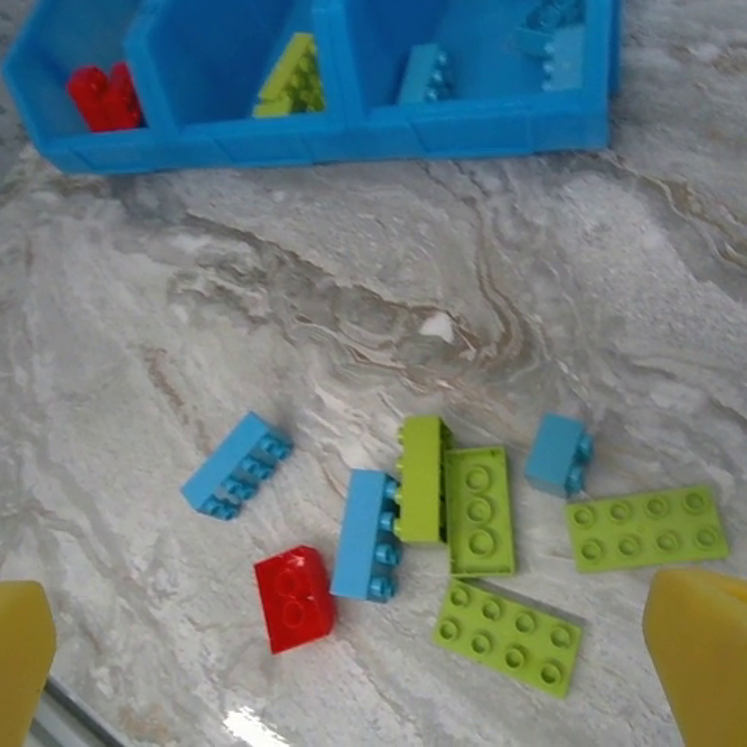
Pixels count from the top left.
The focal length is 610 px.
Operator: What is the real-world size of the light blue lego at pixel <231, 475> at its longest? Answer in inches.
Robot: 2.5in
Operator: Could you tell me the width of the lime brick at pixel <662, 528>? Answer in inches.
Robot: 1.2in
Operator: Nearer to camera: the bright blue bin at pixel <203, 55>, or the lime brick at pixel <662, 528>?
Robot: the lime brick
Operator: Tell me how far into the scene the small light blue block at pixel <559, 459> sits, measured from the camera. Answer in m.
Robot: 0.281m
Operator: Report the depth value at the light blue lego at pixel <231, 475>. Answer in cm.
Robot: 35.0cm
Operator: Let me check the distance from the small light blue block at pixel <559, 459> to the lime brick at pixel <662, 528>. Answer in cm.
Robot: 5.4cm
